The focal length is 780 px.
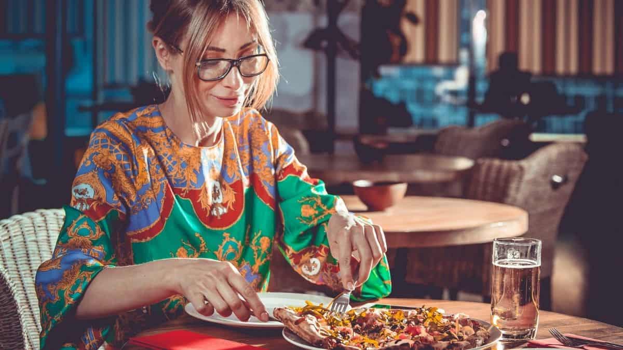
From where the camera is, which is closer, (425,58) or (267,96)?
(267,96)

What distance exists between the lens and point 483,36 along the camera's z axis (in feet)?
26.6

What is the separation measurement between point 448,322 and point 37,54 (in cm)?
860

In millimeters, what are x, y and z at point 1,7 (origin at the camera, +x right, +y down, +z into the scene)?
(-3564, -1930, 9031)

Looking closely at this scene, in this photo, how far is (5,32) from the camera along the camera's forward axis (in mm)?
9000

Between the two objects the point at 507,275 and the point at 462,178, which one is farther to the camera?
the point at 462,178

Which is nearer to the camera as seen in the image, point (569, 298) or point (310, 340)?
point (310, 340)

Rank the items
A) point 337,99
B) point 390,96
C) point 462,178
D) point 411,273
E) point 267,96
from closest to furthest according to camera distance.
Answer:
point 267,96 < point 411,273 < point 462,178 < point 337,99 < point 390,96

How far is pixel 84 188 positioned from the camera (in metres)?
1.30

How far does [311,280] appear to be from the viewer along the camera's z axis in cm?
152

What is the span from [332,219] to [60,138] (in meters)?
3.26

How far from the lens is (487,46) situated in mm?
8656

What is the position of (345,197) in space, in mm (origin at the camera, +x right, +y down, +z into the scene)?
(112, 74, 2594)

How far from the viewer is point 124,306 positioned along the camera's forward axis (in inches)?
45.3

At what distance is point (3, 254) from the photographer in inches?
57.1

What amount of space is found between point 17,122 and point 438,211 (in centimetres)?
342

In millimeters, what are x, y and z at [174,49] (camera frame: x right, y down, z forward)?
(-249, -229, 1426)

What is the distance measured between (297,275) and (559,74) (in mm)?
7378

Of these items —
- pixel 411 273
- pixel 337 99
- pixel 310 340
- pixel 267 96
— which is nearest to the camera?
pixel 310 340

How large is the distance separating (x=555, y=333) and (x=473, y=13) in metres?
7.85

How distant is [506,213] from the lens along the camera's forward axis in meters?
2.25

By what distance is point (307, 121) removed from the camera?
7617mm

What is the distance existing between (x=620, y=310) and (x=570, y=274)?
0.80 meters
